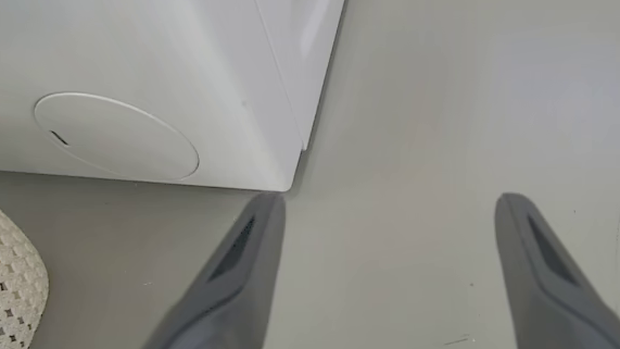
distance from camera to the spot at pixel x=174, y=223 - 42.2 centimetres.
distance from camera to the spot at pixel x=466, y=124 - 40.7 centimetres.
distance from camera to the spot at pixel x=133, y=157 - 39.1 centimetres.
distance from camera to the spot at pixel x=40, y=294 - 39.0 centimetres.
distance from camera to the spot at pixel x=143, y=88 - 30.6 centimetres.
